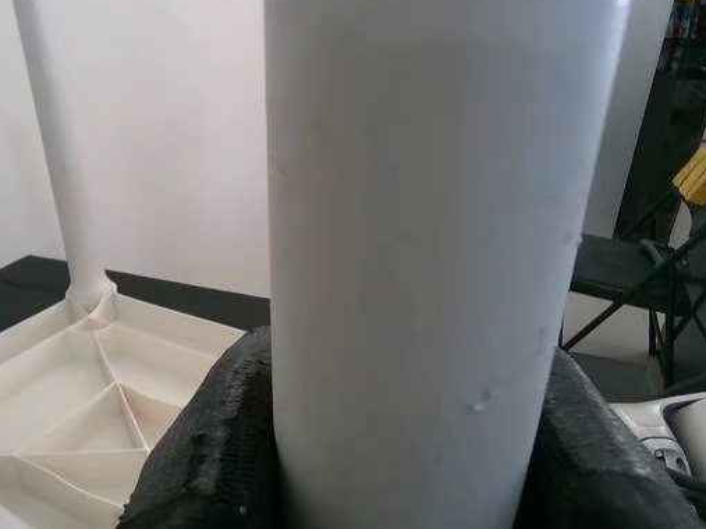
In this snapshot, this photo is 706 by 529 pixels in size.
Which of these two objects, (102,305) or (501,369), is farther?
(102,305)

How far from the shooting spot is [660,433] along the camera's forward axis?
0.254 metres

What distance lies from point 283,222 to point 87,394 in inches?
19.75

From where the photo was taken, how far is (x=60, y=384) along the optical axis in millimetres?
495

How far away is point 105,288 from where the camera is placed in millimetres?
571

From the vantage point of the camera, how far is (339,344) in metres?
0.054

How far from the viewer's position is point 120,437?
43.2 centimetres

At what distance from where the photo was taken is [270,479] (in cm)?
6.1

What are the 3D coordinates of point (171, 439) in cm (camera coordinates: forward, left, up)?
(6.2, 2.0, -1.9)

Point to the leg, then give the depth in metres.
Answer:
(417, 281), 0.052 metres

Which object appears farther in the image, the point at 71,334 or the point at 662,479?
the point at 71,334

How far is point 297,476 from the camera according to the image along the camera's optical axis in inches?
2.40

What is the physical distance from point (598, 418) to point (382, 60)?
45 millimetres

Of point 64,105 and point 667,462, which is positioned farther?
point 64,105

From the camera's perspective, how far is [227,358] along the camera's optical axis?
75mm

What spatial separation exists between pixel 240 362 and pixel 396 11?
45mm

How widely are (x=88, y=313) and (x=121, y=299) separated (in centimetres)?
3.4

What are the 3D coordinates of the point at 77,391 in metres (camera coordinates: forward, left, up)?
(0.489, 0.242, -0.112)
